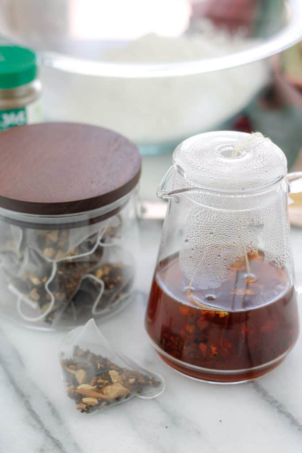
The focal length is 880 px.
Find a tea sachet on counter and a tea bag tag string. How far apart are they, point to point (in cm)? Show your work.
Tea sachet on counter: pixel (102, 371), depth ≈ 55.0 cm
Tea bag tag string: pixel (247, 142), depth ≈ 54.0 cm
Difference in the image plane ≈ 16.8 cm
Depth difference = 55.0 - 54.0 = 1.0 cm
Straight-line distance = sqrt(difference in the image plane^2 + depth difference^2) = sqrt(16.8^2 + 1.0^2) = 16.8 cm
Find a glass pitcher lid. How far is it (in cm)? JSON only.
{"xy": [229, 162], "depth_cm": 52.5}
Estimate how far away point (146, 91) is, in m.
0.781
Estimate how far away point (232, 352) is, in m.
0.539
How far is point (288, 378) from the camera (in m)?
0.570
